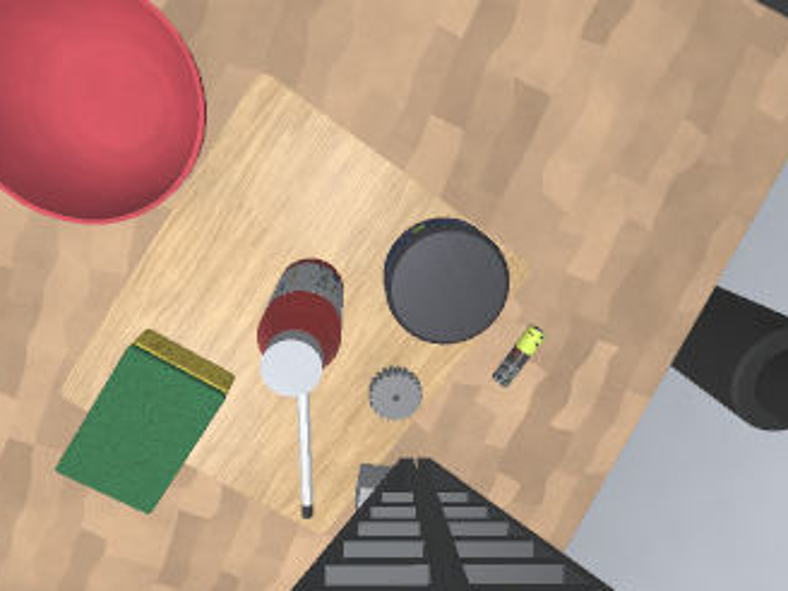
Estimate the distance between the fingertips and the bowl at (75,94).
32.9 cm
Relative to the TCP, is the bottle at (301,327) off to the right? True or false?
false
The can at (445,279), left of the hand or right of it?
right
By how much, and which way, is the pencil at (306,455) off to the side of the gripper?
left by 6.4 cm
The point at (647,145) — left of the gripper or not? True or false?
false
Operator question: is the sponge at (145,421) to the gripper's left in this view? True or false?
true
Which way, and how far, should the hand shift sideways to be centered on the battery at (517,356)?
right by 9.5 cm
